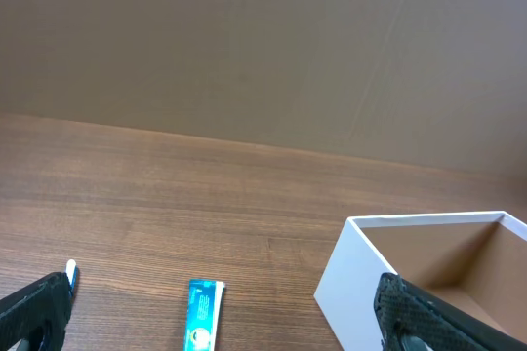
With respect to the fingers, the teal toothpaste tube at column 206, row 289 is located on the left.
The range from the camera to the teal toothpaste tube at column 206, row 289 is 12 in.
